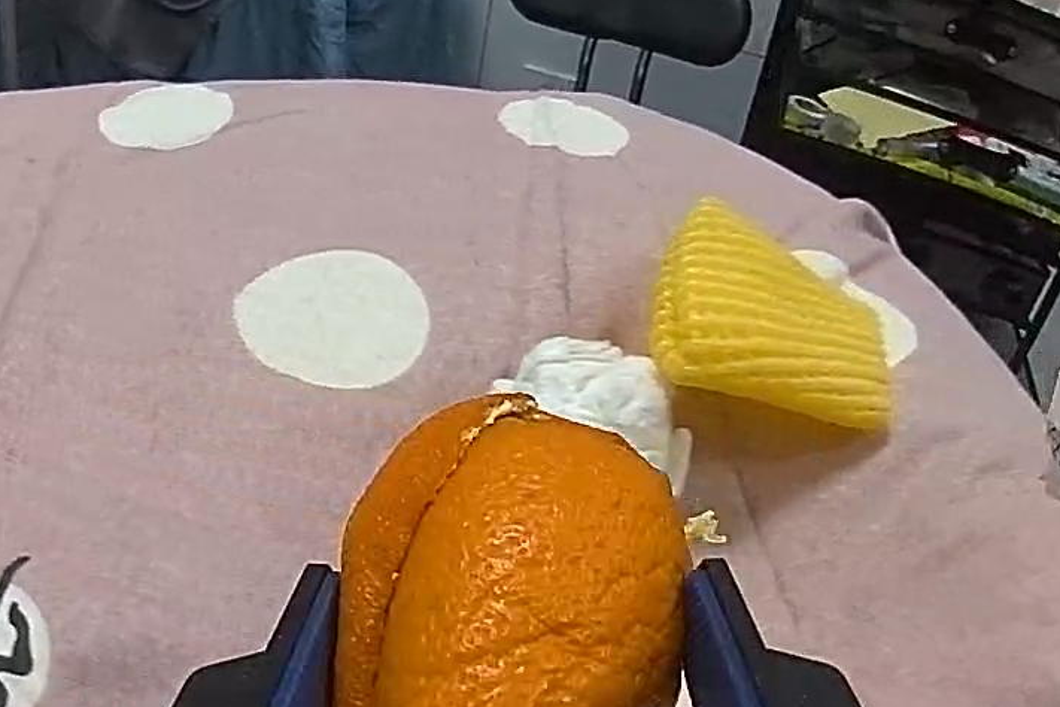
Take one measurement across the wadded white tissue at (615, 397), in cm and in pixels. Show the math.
True size: about 5.9 cm
Opposite edges: (532, 349), (690, 442)
Size in the image = sqrt((690 - 532)^2 + (442 - 349)^2) = 183 px
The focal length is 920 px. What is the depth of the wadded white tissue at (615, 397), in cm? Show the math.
Depth = focal length * true size / size in the image = 920 * 5.9 / 183 = 29.7 cm
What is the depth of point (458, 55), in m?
1.344
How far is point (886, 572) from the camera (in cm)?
27.1
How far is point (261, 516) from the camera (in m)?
0.249
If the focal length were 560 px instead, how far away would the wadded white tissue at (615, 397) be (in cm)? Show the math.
Depth = focal length * true size / size in the image = 560 * 5.9 / 183 = 18.1 cm
